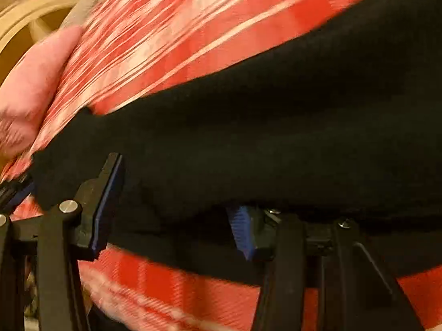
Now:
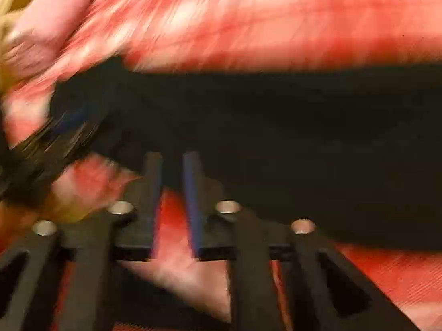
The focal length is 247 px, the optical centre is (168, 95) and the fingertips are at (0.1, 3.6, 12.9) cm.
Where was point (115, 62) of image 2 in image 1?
[85, 113]
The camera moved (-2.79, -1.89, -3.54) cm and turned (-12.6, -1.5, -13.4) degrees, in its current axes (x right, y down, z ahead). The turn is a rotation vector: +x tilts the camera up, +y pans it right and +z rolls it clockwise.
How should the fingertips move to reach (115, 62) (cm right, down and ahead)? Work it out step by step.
Same point in image 1: (85, 113)
Lens distortion: too large to triangulate
Depth: about 37.2 cm
Right of the camera = (x - centre x) * depth / focal length = (115 - 168) * 37.2 / 247 = -8.0 cm
Down from the camera = (y - centre y) * depth / focal length = (62 - 95) * 37.2 / 247 = -5.0 cm
Offset = (right, down, depth) - fingertips = (-8.0, -5.0, 37.2) - (0.1, 3.6, 12.9) = (-8.1, -8.6, 24.3) cm
Between the fingers? no
